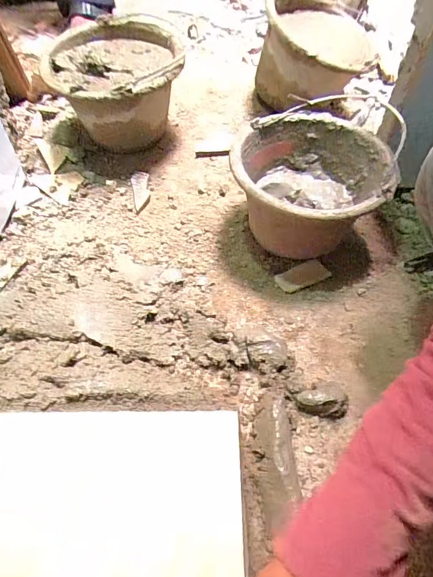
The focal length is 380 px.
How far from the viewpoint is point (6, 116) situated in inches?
29.14

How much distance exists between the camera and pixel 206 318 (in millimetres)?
567

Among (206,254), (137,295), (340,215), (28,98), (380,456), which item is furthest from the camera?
(28,98)

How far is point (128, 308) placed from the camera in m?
0.574

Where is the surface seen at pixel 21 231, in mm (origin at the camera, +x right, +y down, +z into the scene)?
(-352, -102, 687)

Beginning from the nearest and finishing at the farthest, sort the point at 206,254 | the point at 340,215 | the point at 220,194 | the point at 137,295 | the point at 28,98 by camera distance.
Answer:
the point at 340,215
the point at 137,295
the point at 206,254
the point at 220,194
the point at 28,98

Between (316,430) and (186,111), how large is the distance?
0.732 metres

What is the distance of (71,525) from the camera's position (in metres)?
0.408

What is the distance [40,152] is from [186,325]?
530mm

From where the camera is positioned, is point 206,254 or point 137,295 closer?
point 137,295

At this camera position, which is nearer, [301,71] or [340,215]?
[340,215]

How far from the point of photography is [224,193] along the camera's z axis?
2.484 feet

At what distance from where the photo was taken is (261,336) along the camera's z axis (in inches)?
20.78

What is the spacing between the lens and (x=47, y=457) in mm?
444

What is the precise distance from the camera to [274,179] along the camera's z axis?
2.279ft

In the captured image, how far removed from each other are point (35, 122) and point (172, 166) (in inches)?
13.80

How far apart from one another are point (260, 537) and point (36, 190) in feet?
2.349

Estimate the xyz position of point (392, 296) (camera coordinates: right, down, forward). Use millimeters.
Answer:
(280, 13, 607)

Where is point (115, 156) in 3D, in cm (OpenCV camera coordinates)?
(-20.3, -26.5, 76.9)

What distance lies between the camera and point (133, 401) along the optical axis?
0.494 meters

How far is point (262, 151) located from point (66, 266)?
38.5 cm

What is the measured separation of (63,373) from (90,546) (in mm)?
203

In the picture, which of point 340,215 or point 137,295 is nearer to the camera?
point 340,215
